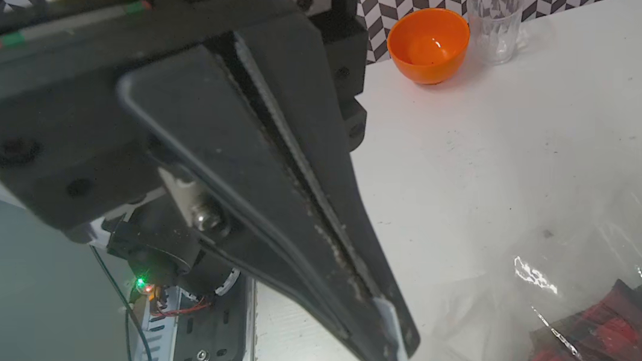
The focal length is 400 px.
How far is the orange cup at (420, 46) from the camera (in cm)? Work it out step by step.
True span ≈ 11.5 cm
Endpoints: (387, 46), (467, 46)
Span in pixels = 467 - 387 = 80 px
Depth = focal length · true span / span in pixels = 400 · 11.5 / 80 = 57.5 cm
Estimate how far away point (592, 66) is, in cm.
56.5
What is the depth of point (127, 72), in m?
0.09
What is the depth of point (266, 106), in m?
0.10
